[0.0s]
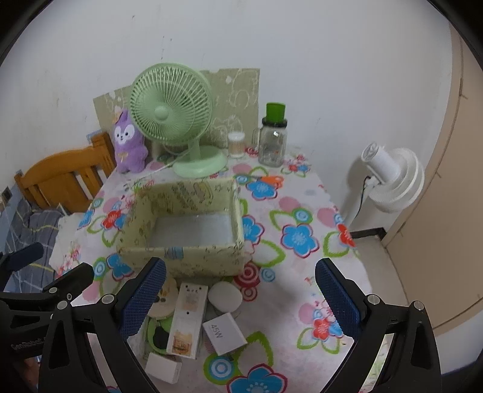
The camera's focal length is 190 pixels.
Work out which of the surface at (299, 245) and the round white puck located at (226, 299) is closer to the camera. the round white puck located at (226, 299)
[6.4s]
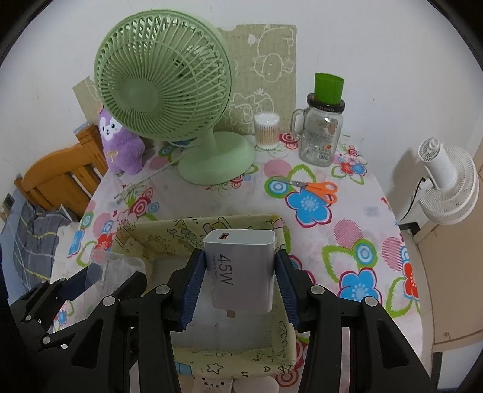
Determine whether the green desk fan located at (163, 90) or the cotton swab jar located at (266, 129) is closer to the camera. the green desk fan
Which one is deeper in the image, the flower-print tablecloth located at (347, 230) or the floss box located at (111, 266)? the flower-print tablecloth
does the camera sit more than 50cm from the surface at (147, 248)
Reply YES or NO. NO
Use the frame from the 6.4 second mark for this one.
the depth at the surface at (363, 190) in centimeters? approx. 31.1cm
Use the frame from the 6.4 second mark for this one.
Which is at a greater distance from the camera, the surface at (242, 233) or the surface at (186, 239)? the surface at (186, 239)
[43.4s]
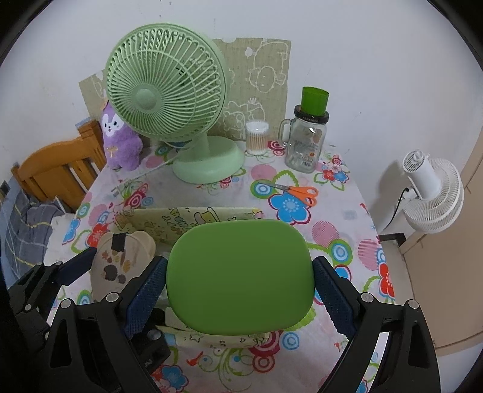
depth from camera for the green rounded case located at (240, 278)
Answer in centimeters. approx. 10.1cm
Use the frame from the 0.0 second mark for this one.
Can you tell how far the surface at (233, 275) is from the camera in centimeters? approx. 30.2cm
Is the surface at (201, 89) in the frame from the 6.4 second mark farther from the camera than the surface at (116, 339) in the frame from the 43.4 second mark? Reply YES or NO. YES
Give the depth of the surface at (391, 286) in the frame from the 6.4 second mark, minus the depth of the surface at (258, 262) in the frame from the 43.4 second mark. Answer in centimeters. 9.1cm
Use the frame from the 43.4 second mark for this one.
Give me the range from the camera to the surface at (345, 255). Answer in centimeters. approx. 27.3cm
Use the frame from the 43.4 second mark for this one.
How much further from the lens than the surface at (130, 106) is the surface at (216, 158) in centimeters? approx. 18.8cm
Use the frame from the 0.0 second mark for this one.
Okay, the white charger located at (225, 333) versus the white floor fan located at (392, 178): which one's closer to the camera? the white charger
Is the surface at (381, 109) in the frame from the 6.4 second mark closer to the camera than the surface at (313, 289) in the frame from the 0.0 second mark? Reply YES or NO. NO
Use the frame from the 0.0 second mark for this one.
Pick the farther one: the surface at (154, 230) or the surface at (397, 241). the surface at (397, 241)
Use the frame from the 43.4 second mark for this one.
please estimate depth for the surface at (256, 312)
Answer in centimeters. approx. 9.2cm
